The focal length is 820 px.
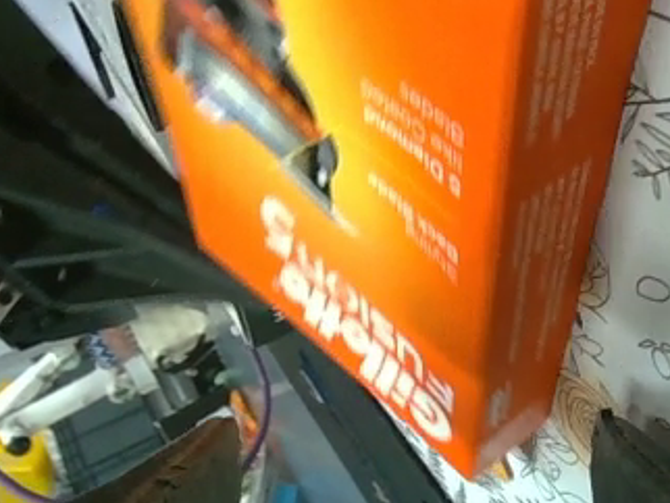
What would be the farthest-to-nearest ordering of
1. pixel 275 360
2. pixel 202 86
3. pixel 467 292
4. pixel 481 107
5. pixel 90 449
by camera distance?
pixel 90 449 → pixel 275 360 → pixel 202 86 → pixel 467 292 → pixel 481 107

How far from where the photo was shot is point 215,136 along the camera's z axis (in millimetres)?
181

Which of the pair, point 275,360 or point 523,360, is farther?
point 275,360

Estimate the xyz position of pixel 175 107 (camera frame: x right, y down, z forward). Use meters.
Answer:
(-0.034, -0.031, 0.189)

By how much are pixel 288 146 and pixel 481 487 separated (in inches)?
5.45

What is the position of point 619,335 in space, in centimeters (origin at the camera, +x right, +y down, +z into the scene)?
(4.9, 1.5, 13.7)

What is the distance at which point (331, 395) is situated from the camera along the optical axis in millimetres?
421

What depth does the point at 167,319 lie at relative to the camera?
0.969m

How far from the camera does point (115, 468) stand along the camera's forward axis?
9.433 ft

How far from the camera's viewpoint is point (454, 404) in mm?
154

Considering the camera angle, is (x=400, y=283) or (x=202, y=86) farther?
(x=202, y=86)

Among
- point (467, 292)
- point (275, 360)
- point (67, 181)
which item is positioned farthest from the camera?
point (275, 360)

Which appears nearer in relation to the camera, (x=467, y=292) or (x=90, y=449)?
(x=467, y=292)

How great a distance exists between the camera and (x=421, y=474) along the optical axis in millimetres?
324

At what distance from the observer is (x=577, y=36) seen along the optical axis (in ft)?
0.322

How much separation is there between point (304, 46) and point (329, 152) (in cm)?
1.9

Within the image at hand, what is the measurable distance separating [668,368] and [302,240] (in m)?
0.079

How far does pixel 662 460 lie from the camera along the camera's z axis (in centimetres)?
11.0

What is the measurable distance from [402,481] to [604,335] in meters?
0.232

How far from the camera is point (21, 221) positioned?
0.835ft

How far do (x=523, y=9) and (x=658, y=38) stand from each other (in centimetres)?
2.3

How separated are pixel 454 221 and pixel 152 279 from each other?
0.157 m

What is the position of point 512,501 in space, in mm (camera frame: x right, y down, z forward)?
(50, 71, 223)
